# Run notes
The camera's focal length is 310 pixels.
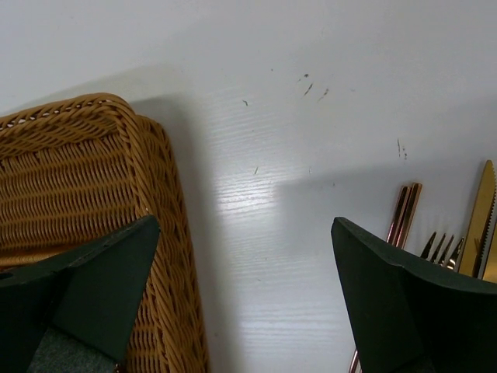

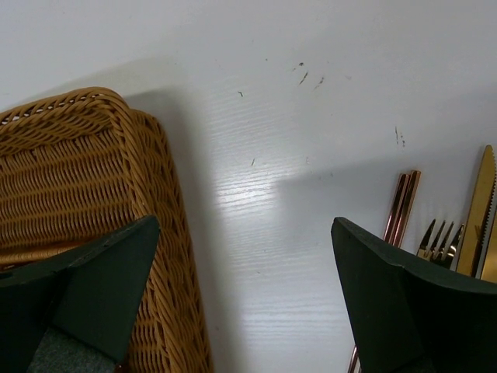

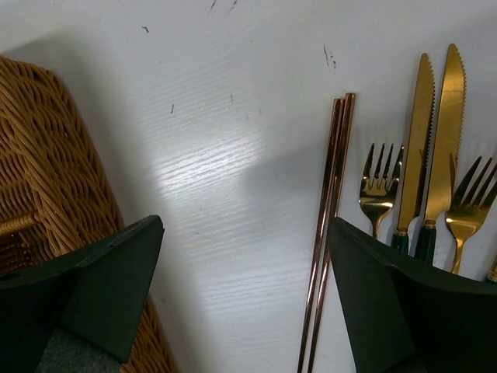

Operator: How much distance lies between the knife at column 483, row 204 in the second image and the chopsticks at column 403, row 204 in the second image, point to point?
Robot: About 5.2 centimetres
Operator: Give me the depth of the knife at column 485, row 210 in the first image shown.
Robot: About 21.7 centimetres
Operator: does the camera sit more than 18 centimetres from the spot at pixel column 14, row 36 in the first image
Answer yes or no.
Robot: Yes
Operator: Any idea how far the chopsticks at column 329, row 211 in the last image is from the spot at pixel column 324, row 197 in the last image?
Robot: About 1.0 centimetres
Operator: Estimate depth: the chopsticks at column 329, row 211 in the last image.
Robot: About 21.9 centimetres
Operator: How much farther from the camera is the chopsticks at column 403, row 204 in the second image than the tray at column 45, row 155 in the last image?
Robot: 3.3 centimetres
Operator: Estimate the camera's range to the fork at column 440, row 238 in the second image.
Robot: About 22.5 centimetres
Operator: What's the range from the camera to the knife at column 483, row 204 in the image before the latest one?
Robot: About 21.4 centimetres
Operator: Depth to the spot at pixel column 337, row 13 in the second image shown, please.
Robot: About 23.7 centimetres
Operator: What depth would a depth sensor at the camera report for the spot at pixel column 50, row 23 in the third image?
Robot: About 23.4 centimetres
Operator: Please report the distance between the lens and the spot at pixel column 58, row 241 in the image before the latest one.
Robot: About 32.8 centimetres
